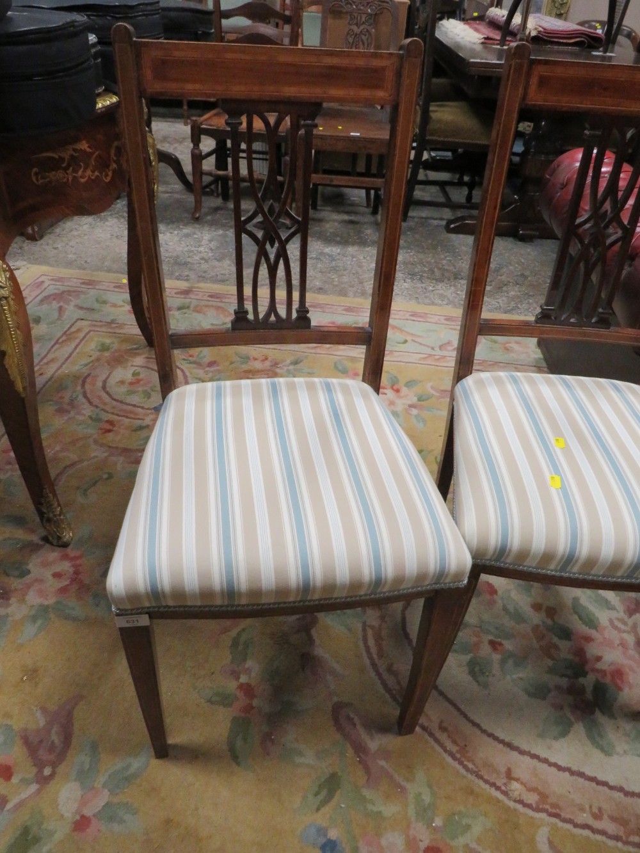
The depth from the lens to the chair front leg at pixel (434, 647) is one hundred twenty-four centimetres.
